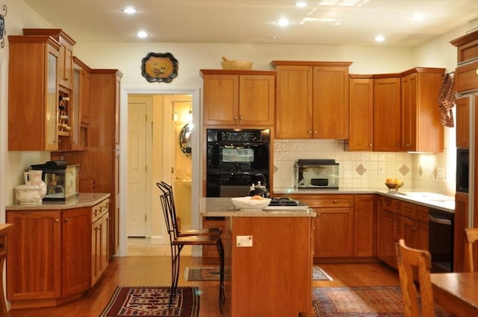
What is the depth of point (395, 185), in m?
5.566
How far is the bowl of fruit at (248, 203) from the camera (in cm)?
352.0
